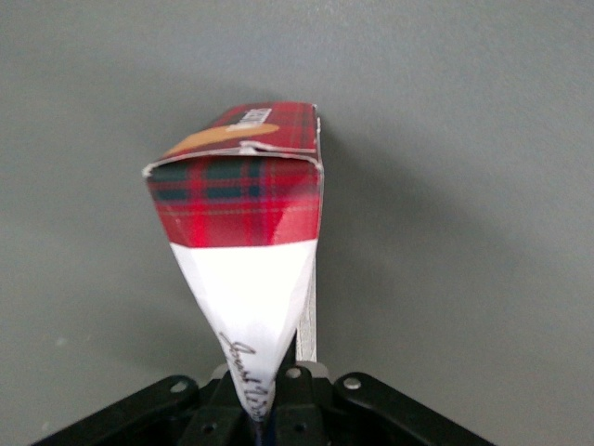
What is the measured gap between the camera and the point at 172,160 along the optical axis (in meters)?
0.08

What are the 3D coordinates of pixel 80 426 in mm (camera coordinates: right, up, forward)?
(-57, -51, 92)

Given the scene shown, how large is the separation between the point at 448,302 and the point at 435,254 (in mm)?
37

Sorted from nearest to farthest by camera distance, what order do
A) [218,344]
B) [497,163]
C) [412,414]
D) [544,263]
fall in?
1. [412,414]
2. [497,163]
3. [544,263]
4. [218,344]

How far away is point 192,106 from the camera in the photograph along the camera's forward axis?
0.623 feet

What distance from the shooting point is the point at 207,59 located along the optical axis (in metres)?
0.18

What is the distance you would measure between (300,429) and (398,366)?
18.8cm

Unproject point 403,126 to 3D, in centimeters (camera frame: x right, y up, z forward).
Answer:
(5.3, 5.2, 18.4)

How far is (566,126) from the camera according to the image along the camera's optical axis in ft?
0.58

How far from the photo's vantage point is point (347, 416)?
0.341 feet

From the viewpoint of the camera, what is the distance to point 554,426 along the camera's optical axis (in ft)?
0.86

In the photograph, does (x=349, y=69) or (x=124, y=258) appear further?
(x=124, y=258)

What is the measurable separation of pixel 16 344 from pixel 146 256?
14.9 cm

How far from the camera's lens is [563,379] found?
24.2cm

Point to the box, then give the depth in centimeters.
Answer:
(247, 214), 8.2 centimeters

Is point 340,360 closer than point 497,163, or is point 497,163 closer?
point 497,163

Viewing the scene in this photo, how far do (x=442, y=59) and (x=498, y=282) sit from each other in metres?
0.13

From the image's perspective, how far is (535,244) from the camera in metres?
0.20
